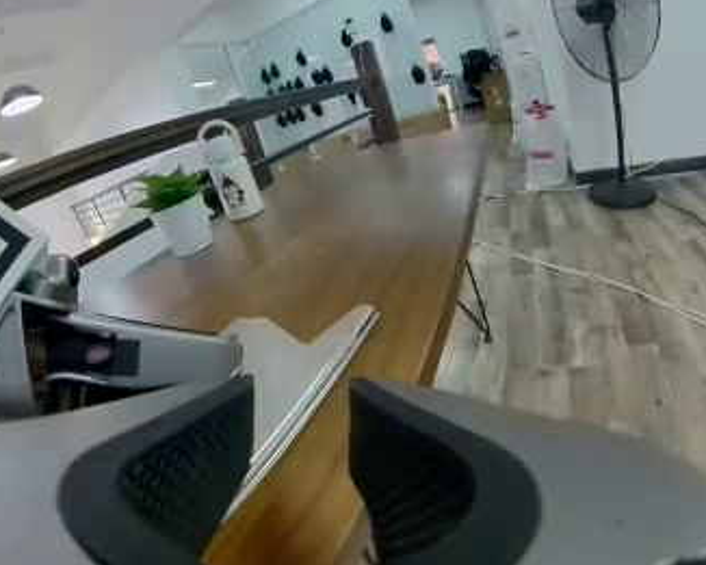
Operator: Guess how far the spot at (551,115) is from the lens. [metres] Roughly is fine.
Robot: Close to 1.9 m.
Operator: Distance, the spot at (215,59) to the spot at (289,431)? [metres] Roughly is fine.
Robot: Looks like 5.2 m.
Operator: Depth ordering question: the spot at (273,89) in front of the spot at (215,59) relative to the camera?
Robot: no
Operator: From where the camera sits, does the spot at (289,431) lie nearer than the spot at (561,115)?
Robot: yes
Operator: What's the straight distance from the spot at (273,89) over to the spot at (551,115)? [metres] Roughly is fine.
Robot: My estimate is 4.0 m.
